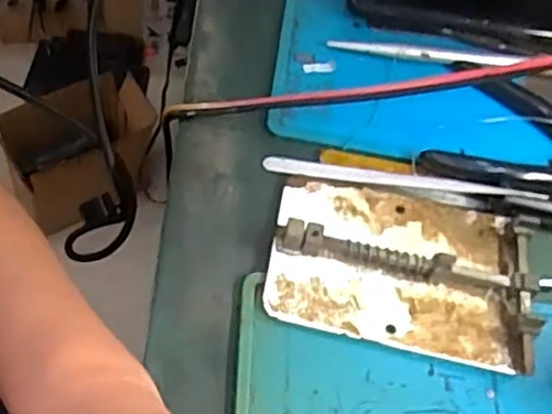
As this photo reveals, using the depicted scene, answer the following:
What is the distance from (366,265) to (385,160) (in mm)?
63

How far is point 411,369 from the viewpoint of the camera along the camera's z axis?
306 mm

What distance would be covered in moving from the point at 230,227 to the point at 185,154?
0.049 metres

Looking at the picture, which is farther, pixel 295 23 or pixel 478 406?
pixel 295 23

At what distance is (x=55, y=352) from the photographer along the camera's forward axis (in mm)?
230

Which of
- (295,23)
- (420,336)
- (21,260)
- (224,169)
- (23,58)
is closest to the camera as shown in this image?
(21,260)

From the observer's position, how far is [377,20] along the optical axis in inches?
15.86

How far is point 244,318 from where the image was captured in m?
0.304

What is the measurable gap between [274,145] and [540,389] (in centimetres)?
16.4

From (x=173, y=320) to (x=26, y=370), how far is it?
8.3cm

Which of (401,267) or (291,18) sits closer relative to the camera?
(401,267)

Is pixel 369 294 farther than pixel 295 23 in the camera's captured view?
No

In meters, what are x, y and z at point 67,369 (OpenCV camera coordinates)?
(-0.070, 0.055, 0.226)

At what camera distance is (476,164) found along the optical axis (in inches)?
14.05

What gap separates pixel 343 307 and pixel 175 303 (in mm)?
74

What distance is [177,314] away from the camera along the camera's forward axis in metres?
0.305

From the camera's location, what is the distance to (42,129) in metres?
1.054

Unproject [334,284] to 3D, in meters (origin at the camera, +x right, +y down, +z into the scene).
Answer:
(0.025, 0.035, 0.317)

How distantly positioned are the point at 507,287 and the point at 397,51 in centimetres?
14.6

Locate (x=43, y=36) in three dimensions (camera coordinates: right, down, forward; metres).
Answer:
(-0.453, -0.332, 1.307)

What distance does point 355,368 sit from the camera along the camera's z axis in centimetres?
30.1

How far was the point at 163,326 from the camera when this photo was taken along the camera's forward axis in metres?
0.303

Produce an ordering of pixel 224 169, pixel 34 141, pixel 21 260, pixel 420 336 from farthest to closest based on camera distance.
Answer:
pixel 34 141 > pixel 224 169 > pixel 420 336 > pixel 21 260
